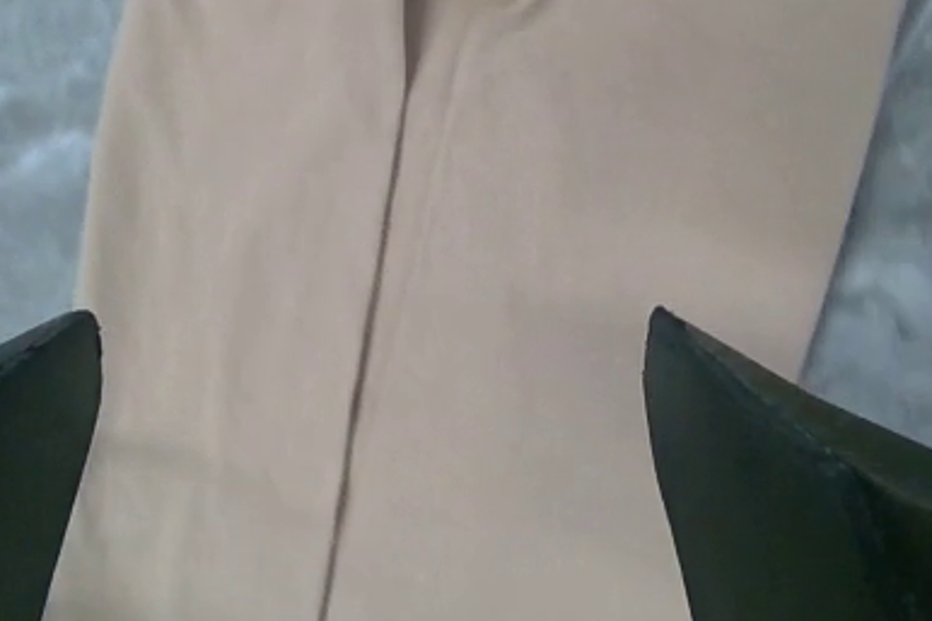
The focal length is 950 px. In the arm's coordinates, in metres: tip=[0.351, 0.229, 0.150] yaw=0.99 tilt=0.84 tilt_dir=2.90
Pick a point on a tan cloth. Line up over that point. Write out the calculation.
Tan cloth: at (406, 194)
Where the gripper would land: (553, 242)
Offset right in the picture ≈ -0.045 m
Offset up in the picture ≈ 0.012 m
Picture right, in the arm's axes = (cos(yaw), sin(yaw)) = (cos(0.99), sin(0.99)) = (0.549, 0.836)
Picture up, in the arm's axes = (-sin(yaw), cos(yaw)) = (-0.836, 0.549)
Move = offset right × picture right + offset up × picture up = -0.045 × (0.549, 0.836) + 0.012 × (-0.836, 0.549) = (-0.035, -0.031) m
New position = tip + move = (0.351, 0.229) + (-0.035, -0.031) = (0.316, 0.198) m
Length of the move = √((-0.035)² + (-0.031)²) = 0.047 m
Lined up already (within 0.02 m)? 0.047 ≥ 0.02, so no
